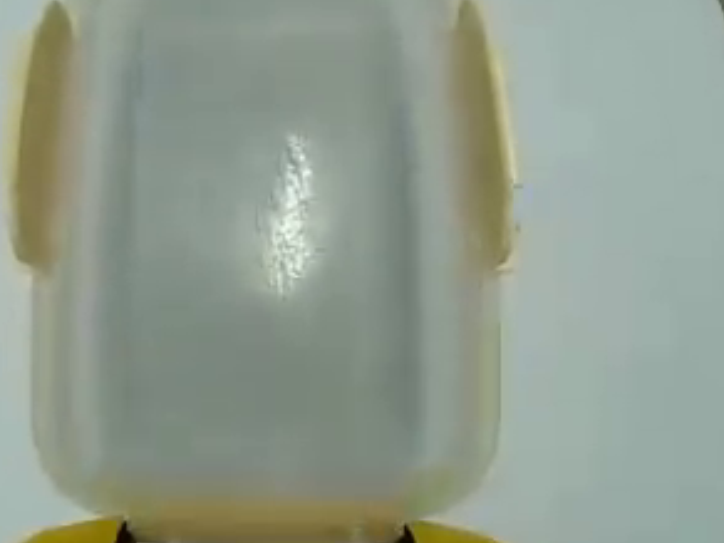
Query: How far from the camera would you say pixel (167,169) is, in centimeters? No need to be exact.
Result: 16
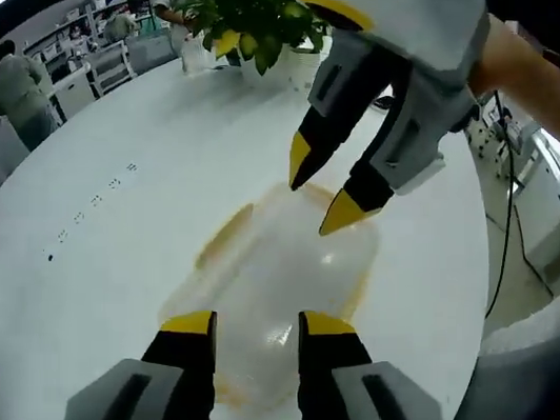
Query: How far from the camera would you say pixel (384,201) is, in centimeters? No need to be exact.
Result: 11
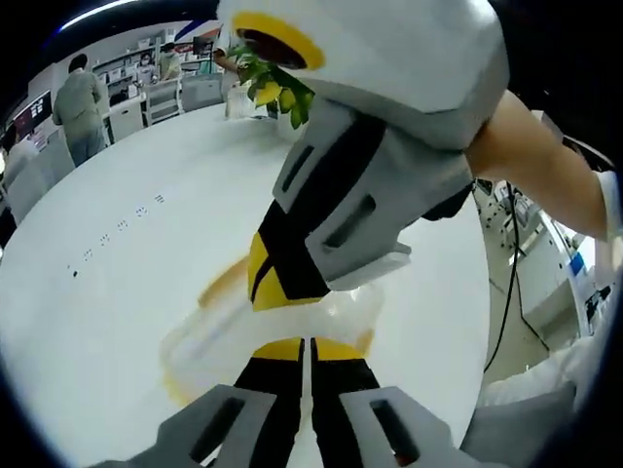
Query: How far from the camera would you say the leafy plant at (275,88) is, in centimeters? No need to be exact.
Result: 33
